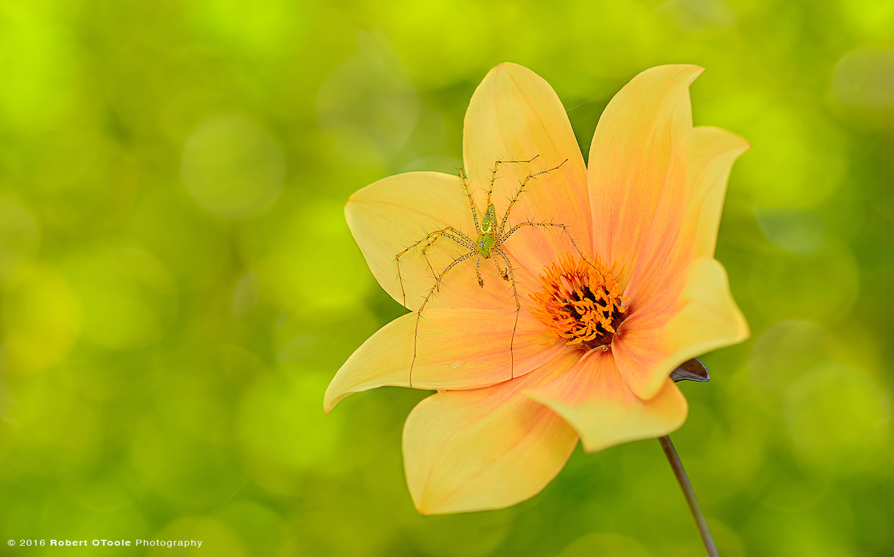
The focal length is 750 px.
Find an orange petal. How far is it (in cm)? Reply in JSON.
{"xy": [445, 353], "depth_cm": 12.9}
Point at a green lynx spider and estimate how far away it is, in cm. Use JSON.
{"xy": [482, 246], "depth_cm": 13.6}
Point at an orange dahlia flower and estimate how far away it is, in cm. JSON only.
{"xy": [545, 285], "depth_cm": 13.0}
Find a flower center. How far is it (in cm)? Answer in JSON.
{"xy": [579, 301], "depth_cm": 12.6}
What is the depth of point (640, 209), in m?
0.127
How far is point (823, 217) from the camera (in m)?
0.170
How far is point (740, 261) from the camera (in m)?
0.171
